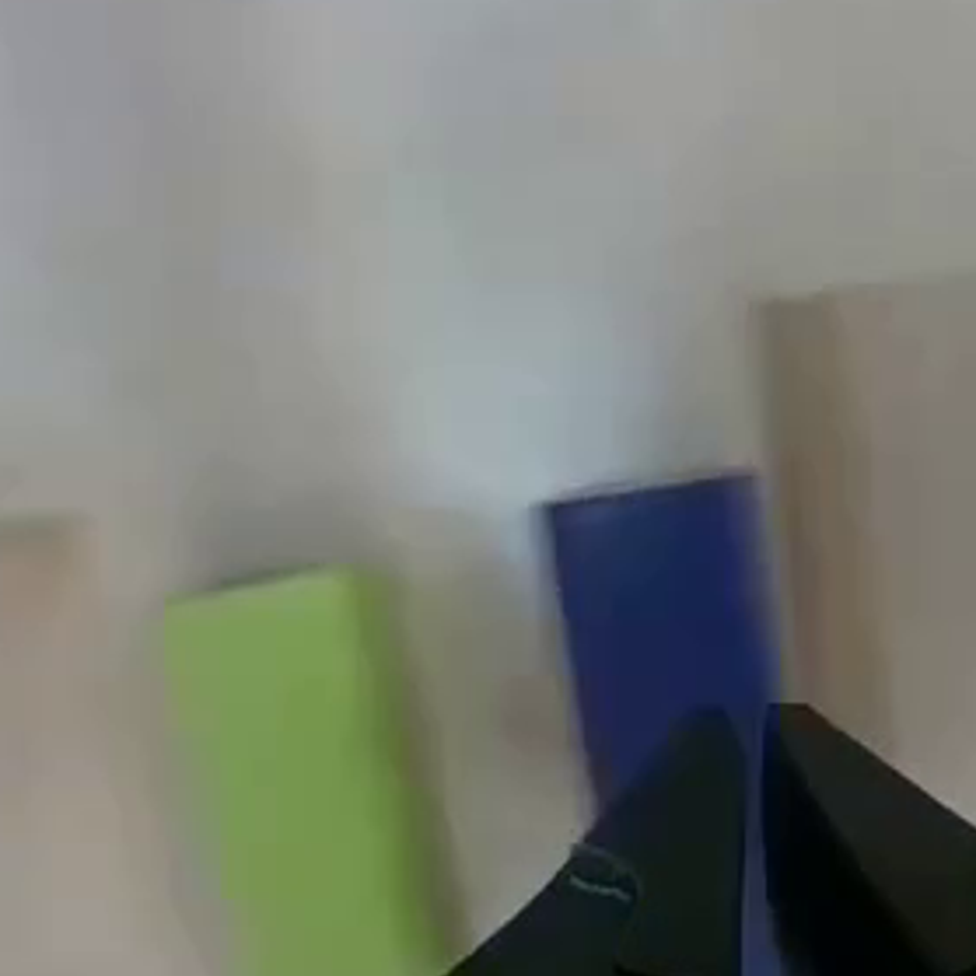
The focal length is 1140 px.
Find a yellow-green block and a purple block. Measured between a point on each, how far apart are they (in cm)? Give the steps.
Yellow-green block: pixel (295, 771), depth: about 13.4 cm
Purple block: pixel (666, 596), depth: about 13.9 cm
Difference across the image: about 4.8 cm
Depth difference = 13.9 - 13.4 = 0.5 cm
Distance = sqrt(difference across the image^2 + depth difference^2) = sqrt(4.8^2 + 0.5^2) = 4.8 cm
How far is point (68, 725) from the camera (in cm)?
14.9
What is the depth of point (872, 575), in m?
0.142
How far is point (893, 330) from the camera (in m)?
0.139
